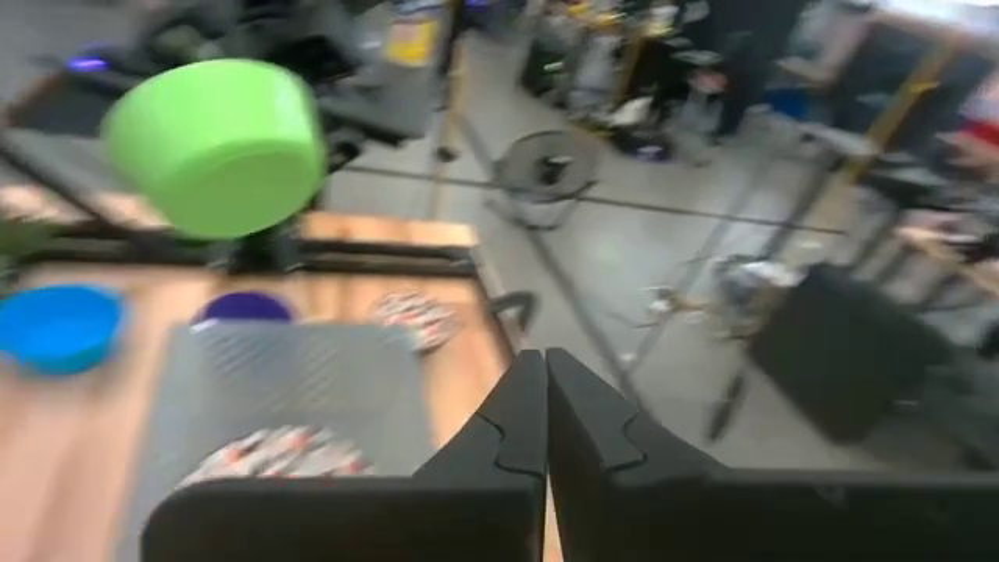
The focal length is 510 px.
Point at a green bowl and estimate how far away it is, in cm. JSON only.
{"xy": [209, 133], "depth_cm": 26.6}
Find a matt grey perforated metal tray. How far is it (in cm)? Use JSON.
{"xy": [258, 375], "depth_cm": 45.6}
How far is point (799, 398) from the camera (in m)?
2.332
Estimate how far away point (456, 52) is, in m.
1.408
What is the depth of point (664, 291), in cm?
288.4
